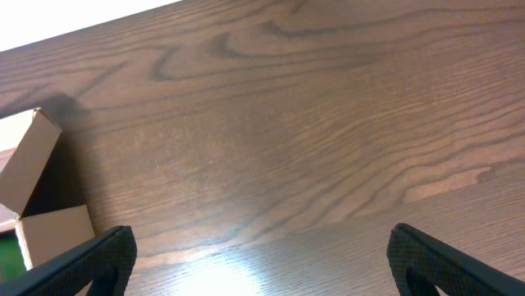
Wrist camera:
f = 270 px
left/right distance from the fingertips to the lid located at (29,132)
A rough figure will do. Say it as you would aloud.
Left by twenty-seven centimetres
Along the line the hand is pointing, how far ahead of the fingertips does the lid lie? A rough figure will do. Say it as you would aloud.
Twenty-one centimetres
